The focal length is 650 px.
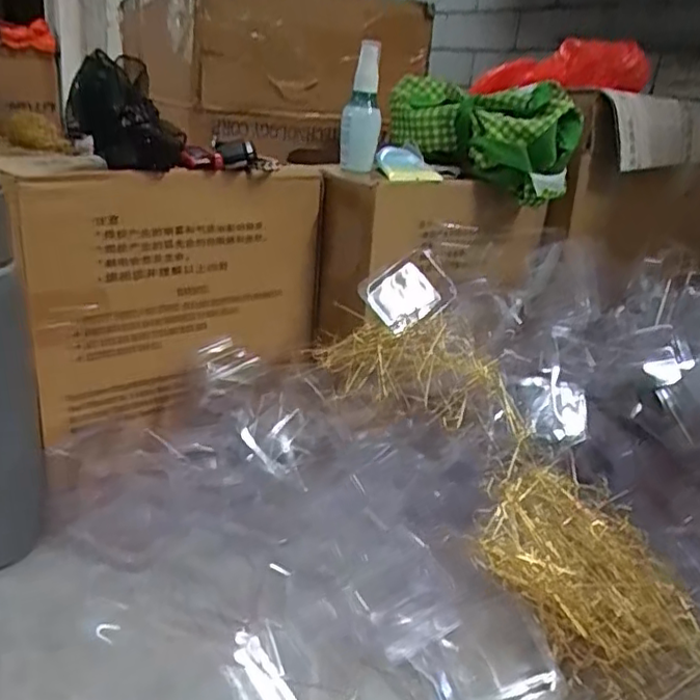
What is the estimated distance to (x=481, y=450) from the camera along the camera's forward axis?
1.808 ft

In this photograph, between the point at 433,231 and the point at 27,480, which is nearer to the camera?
the point at 27,480

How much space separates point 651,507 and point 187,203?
1.617 feet

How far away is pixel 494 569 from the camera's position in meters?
0.437

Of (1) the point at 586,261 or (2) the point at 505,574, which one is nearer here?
(2) the point at 505,574

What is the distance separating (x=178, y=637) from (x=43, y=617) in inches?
3.68

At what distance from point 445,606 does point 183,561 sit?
0.647 ft

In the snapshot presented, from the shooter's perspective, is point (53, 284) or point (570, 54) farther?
point (570, 54)

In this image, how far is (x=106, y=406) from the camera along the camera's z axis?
1.886 ft

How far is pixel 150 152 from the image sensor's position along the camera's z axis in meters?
0.516

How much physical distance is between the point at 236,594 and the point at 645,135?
2.163ft

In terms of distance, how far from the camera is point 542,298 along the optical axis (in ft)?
2.135

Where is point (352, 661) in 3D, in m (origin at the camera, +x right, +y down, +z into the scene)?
(0.002, 0.202, 0.421)

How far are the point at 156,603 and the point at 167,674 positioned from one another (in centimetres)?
5.7

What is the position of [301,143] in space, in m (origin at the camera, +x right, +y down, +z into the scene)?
(-0.062, -0.265, 0.833)

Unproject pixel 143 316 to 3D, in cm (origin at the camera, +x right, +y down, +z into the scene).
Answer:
(-18.0, -2.9, 56.5)

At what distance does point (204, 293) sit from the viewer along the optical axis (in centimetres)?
59.7

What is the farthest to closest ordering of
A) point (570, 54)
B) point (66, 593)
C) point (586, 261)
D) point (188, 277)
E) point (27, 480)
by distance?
point (570, 54) → point (586, 261) → point (188, 277) → point (27, 480) → point (66, 593)

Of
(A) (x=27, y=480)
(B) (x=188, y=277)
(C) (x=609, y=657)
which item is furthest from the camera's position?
(B) (x=188, y=277)

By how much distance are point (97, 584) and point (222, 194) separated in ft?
1.085

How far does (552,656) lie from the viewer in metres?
0.414

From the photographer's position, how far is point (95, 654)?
1.371 ft

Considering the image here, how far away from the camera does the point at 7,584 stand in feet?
1.527
